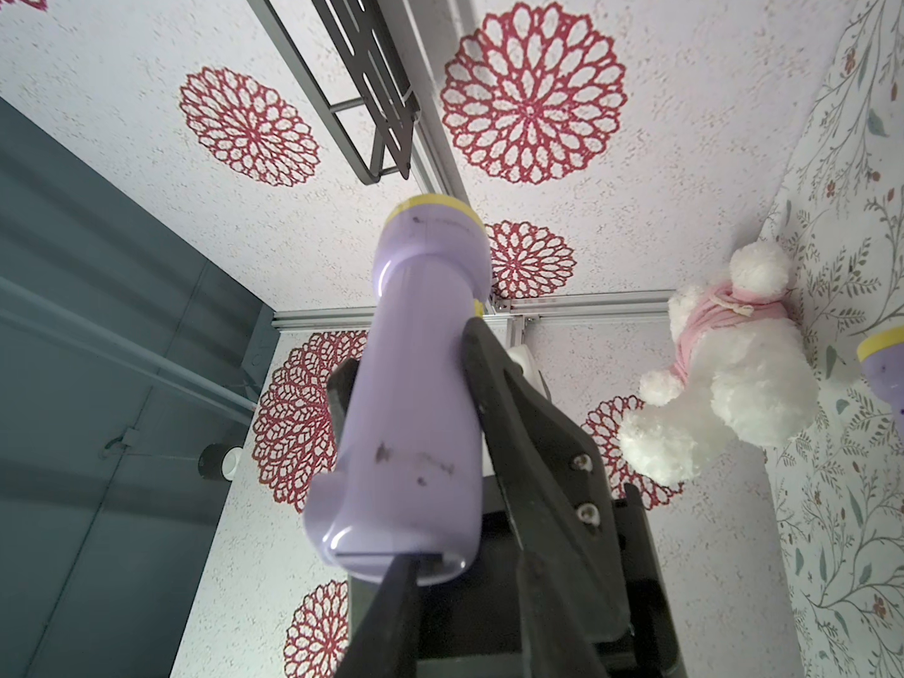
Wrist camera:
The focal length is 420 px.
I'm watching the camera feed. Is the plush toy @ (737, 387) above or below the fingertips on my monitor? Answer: Above.
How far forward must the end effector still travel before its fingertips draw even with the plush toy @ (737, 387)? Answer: 9.2 inches.
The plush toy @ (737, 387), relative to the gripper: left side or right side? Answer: Right.
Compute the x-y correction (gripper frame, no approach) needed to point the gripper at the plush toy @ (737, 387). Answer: Right by 8.6 inches / down by 4.0 inches.
